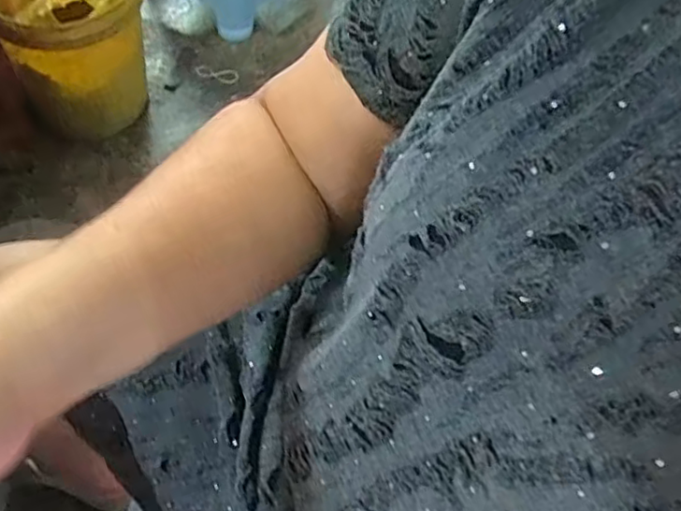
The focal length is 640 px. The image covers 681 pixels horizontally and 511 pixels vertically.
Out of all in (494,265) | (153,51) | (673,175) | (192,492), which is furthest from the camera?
(153,51)

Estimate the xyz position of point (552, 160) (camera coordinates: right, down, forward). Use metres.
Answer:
(0.058, -0.026, 0.192)

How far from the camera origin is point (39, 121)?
1.18 m

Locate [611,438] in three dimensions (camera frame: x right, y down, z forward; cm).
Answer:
(7.7, 5.4, 19.6)

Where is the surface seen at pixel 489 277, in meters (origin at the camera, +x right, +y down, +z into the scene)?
(0.045, 0.007, 0.206)

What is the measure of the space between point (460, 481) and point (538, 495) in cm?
3.2

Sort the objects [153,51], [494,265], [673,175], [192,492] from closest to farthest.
[673,175]
[494,265]
[192,492]
[153,51]

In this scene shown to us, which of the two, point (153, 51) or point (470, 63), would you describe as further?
point (153, 51)

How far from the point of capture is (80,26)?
3.252 ft

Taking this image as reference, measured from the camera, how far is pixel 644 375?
191mm

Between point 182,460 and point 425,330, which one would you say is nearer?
point 425,330

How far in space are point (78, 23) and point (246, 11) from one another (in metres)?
0.52

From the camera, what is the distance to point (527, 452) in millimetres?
214

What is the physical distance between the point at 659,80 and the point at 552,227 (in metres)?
0.04

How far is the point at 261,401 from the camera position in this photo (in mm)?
395

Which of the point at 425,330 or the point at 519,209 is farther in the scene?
the point at 425,330

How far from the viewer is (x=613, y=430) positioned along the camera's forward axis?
19.6cm

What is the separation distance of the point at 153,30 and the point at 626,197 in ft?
4.39

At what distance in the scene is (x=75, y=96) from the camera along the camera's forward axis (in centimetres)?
117.6

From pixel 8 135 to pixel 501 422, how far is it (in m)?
1.19

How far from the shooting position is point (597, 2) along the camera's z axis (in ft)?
0.60

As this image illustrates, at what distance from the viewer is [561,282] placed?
197mm

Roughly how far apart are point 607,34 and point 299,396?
0.20 meters
